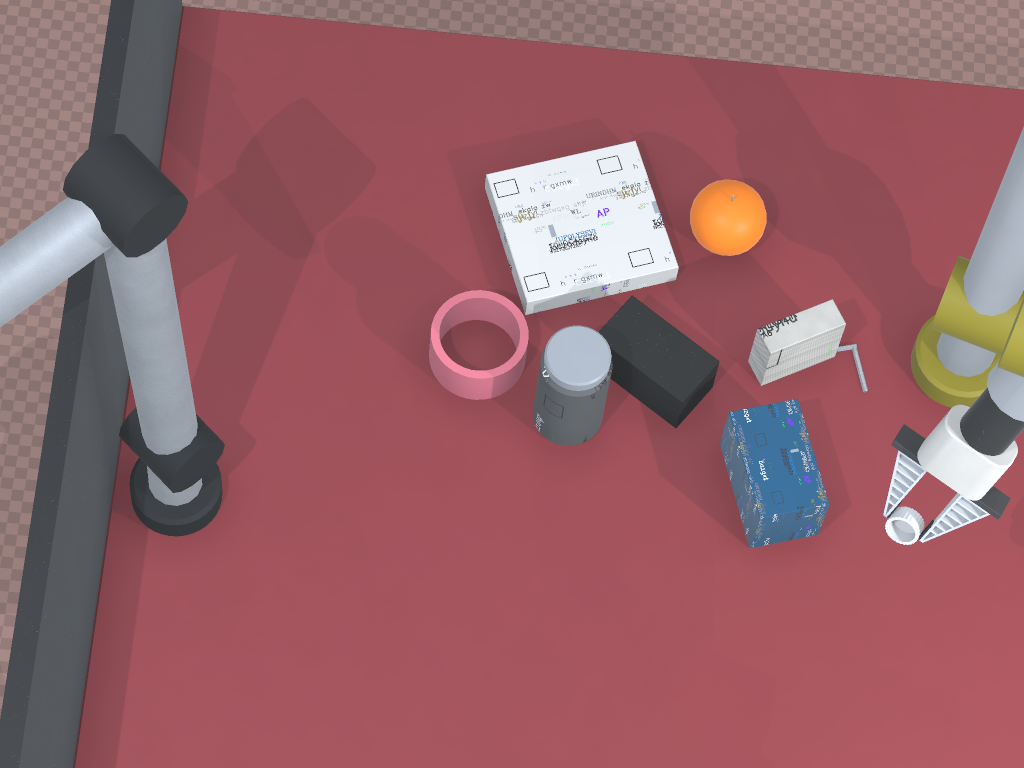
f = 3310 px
> Depth reading at the hex key seen at [857, 363]?
approximately 316 centimeters
> Given 500 centimeters, is the jar seen at [572, 385] nearer the camera than that? Write 1 for yes and 0 for no.
1
> Depth reading at the box seen at [774, 473]?
approximately 303 centimeters
> which one is more distant point [640, 27] or the cap seen at [905, 525]
point [640, 27]
> Need to know if point [174, 241] is further from the camera than point [107, 242]. Write 1 for yes and 0 for no.
1
> Between point [121, 272] and point [686, 650], which is further from where the shot was taken?
point [686, 650]
